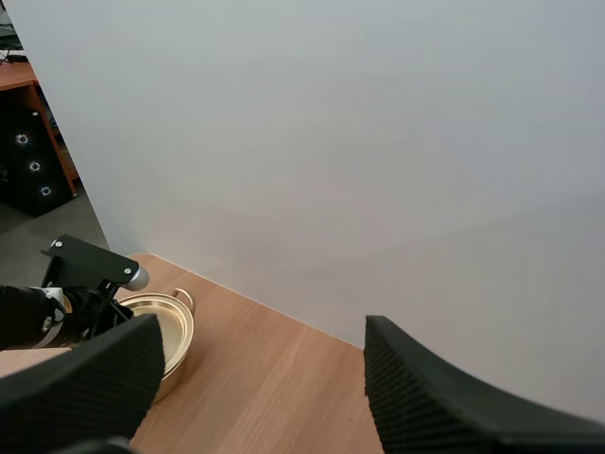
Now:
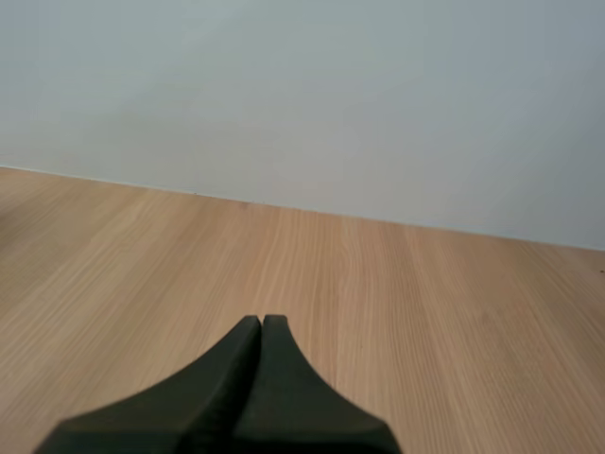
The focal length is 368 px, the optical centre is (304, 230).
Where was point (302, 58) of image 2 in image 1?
[441, 285]
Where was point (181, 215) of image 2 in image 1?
[324, 365]
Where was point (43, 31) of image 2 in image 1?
[248, 223]
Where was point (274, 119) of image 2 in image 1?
[410, 315]
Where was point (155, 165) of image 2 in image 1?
[311, 312]
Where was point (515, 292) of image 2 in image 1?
out of view
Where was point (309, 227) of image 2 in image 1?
hidden
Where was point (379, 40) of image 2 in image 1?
[516, 293]
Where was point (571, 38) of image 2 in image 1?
out of view
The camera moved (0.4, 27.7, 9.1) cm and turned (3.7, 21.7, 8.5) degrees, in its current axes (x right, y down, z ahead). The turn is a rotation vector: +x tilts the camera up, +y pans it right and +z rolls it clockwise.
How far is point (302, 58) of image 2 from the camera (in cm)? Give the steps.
In image 1: (441, 285)
Lens distortion: small
Without the rotation = (441, 285) rotated by (-3.7, -21.7, -8.5) degrees = (305, 295)
Parallax in y = 295 − 58 = 237 px
Pixels from centre = 295 − 230 = 65 px
Depth = (focal length × move down − pixels from centre × move ahead) / parallax = (368 × 27.7 − 65 × 9.1) / 237 = (10193.6 − 591.5) / 237 = 9602.1 / 237 = 40.5 cm
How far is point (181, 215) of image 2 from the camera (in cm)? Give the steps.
In image 1: (324, 365)
Lens distortion: small
Without the rotation = (324, 365) rotated by (-3.7, -21.7, -8.5) degrees = (203, 405)
Parallax in y = 405 − 215 = 190 px
Pixels from centre = 405 − 230 = 175 px
Depth = (focal length × move down − pixels from centre × move ahead) / parallax = (368 × 27.7 − 175 × 9.1) / 190 = (10193.6 − 1592.5) / 190 = 8601.1 / 190 = 45.3 cm
